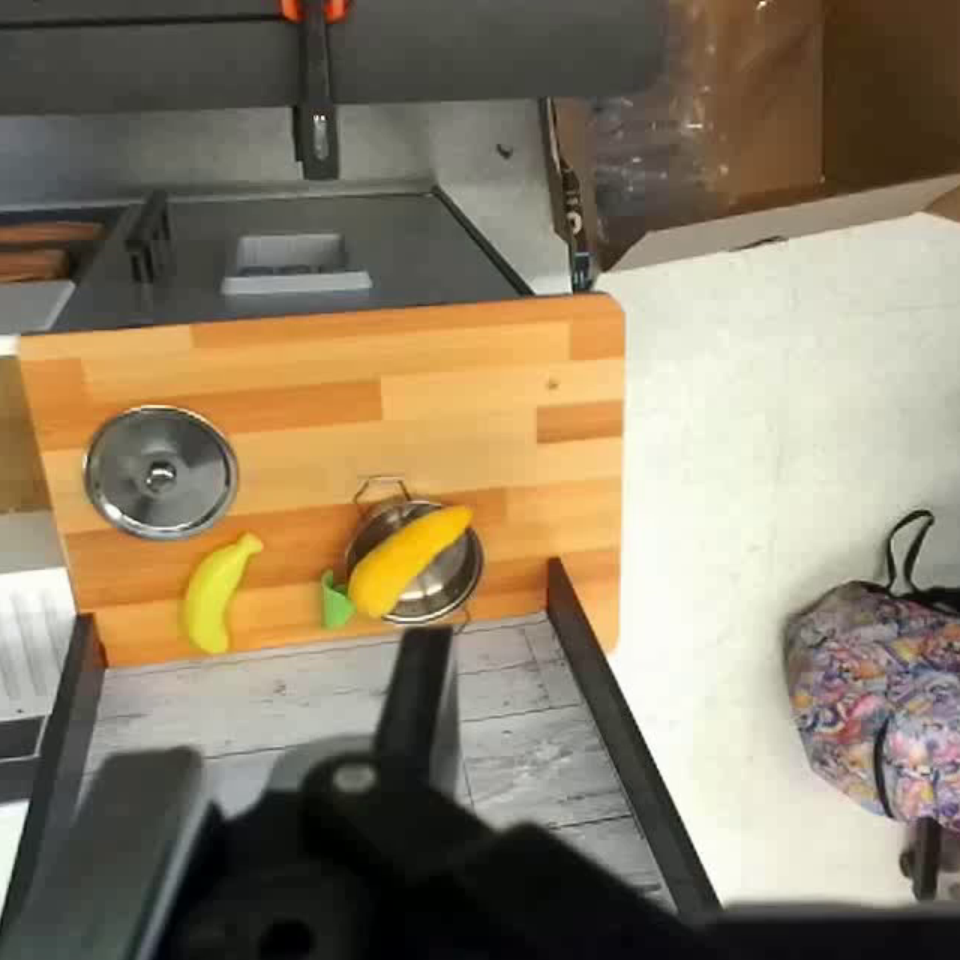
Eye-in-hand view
Question: Tell me the width of the lid at pixel [162, 467] in the real world. (in cm) A rough figure will do.
Answer: 9 centimetres

Question: Can you tell how far the lid at pixel [162, 467] is from the camera (cm)? A rough figure will do.
Answer: 71 centimetres

